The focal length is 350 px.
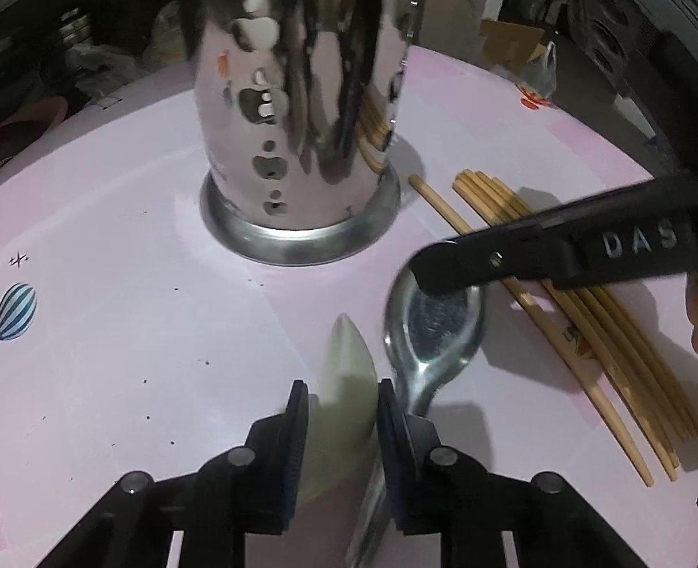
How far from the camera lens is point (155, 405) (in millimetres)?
135

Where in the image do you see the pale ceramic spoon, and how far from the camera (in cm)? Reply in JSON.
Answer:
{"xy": [350, 376], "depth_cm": 14.2}

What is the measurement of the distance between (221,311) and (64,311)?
10.0 cm

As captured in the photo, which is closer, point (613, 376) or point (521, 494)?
point (521, 494)

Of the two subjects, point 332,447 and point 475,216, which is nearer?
point 332,447

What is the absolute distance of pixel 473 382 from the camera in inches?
6.05

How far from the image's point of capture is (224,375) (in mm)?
146

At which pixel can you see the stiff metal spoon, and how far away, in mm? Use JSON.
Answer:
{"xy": [427, 336], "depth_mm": 148}

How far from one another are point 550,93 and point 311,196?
1446 mm

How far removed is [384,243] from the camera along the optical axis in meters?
0.19

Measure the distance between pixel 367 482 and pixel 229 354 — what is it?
83 mm

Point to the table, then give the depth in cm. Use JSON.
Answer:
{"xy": [111, 284], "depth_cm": 16.4}

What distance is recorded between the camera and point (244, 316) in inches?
6.39

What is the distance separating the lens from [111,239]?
179 mm

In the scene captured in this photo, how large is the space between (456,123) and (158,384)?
0.28 meters

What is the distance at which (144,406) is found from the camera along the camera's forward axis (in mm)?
134

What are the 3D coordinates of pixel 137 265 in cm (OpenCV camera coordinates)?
(-11.7, -1.2, 17.1)

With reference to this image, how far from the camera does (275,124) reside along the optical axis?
12.3 centimetres

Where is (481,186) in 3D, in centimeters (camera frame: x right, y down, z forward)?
(8.8, -6.5, 21.8)
